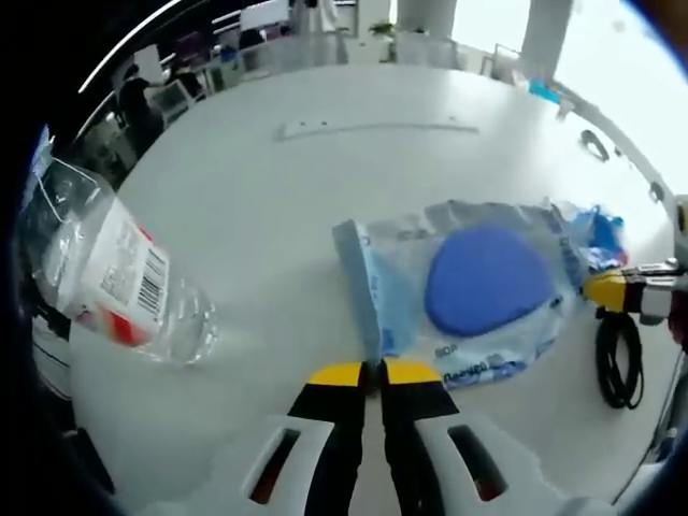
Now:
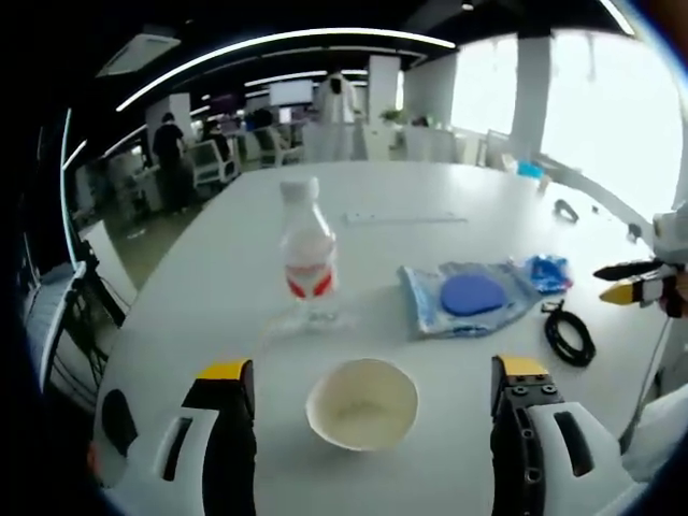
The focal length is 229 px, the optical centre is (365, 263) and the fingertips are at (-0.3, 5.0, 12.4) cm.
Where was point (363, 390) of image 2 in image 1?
out of view
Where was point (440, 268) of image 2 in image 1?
[430, 214]
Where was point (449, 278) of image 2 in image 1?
[448, 238]
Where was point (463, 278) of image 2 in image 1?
[474, 240]
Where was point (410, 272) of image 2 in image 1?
[362, 235]
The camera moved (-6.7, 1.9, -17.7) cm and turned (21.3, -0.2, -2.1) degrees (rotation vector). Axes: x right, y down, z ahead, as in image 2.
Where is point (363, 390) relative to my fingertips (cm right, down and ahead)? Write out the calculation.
Same point in image 1: out of view, so can't triangulate
Estimated depth ≈ 16.6 cm
Right of the camera ≈ -0.1 cm
Down from the camera ≈ 10.3 cm
From the fingertips = (right, down, depth) - fingertips = (-0.1, 10.3, 16.6) - (-0.3, 5.0, 12.4) = (0.2, 5.3, 4.2) cm
Is that point where the fingertips would close? no
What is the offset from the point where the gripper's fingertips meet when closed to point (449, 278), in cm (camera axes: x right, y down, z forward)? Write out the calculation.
Same point in image 1: (448, 238)
Lens distortion: small
Corrected for the turn = (448, 238) rotated by (-21.3, 0.2, 2.1) degrees = (451, 328)
Shift in y = 328 - 278 = 50 px
Pixels from centre = 328 - 263 = 65 px
Depth = (focal length * move down - pixels from centre * move ahead) / shift = (229 * 1.9 - 65 * (-17.7)) / 50 = (435.1 - (-1150.5)) / 50 = 1585.6 / 50 = 31.7 cm
Right of the camera ≈ 12.2 cm
Down from the camera ≈ 2.2 cm
From the fingertips = (right, down, depth) - fingertips = (12.2, 2.2, 31.7) - (-0.3, 5.0, 12.4) = (12.5, -2.8, 19.3) cm
Is that point where the fingertips would close? no
